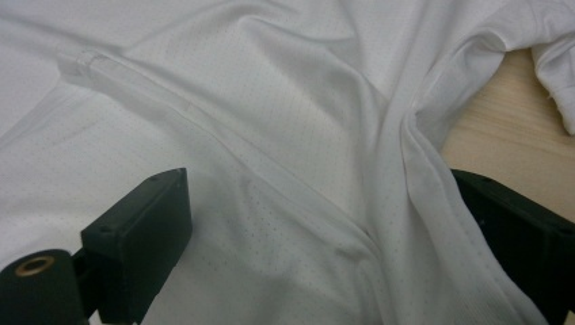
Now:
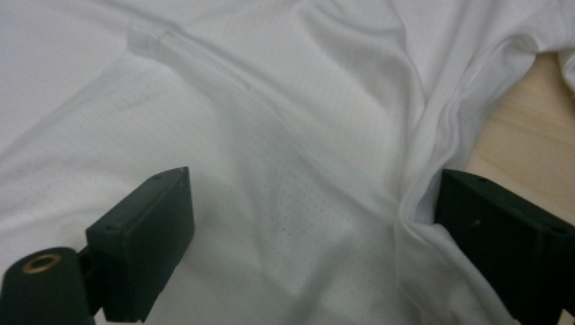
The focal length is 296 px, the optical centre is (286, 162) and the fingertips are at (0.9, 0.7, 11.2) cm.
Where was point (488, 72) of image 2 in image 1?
[448, 78]
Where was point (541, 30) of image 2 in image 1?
[508, 27]
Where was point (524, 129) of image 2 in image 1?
[495, 137]
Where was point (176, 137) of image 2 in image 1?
[117, 166]
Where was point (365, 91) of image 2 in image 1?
[316, 103]
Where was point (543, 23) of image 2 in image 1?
[509, 19]
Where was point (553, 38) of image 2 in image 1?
[521, 35]
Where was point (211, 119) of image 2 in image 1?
[152, 144]
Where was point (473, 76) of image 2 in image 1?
[432, 84]
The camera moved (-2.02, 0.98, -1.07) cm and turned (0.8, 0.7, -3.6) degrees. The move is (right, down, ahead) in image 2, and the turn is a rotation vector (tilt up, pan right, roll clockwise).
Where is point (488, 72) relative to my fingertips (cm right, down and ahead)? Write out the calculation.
In image 1: (448, 78)
Lens distortion: small
Without the rotation = (448, 78) rotated by (-0.8, -0.7, 3.6) degrees = (448, 93)
Disparity in x = 448 - 488 = -40 px
Pixels from centre = 448 - 286 = 162 px
Depth = (focal length * move right - pixels from centre * move ahead) / disparity = (296 * (-2.02) - 162 * (-1.07)) / (-40) = (-597.92 - (-173.34)) / (-40) = -424.58 / (-40) = 10.6 cm
Right of the camera = (x - centre x) * depth / focal length = (488 - 286) * 10.6 / 296 = 7.2 cm
Down from the camera = (y - centre y) * depth / focal length = (72 - 162) * 10.6 / 296 = -3.2 cm
From the fingertips = (right, down, depth) - fingertips = (7.2, -3.2, 10.6) - (0.9, 0.7, 11.2) = (6.3, -3.9, -0.6) cm
Would closing now pinch that exact spot? no
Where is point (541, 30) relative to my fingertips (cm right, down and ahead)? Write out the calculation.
In image 1: (508, 27)
Lens distortion: small
Without the rotation = (508, 27) rotated by (-0.8, -0.7, 3.6) degrees = (509, 47)
Disparity in x = 509 - 541 = -32 px
Pixels from centre = 509 - 286 = 223 px
Depth = (focal length * move right - pixels from centre * move ahead) / disparity = (296 * (-2.02) - 223 * (-1.07)) / (-32) = (-597.92 - (-238.61)) / (-32) = -359.31 / (-32) = 11.2 cm
Right of the camera = (x - centre x) * depth / focal length = (541 - 286) * 11.2 / 296 = 9.6 cm
Down from the camera = (y - centre y) * depth / focal length = (30 - 162) * 11.2 / 296 = -5.0 cm
From the fingertips = (right, down, depth) - fingertips = (9.6, -5.0, 11.2) - (0.9, 0.7, 11.2) = (8.7, -5.7, 0.0) cm
Would closing now pinch that exact spot? no
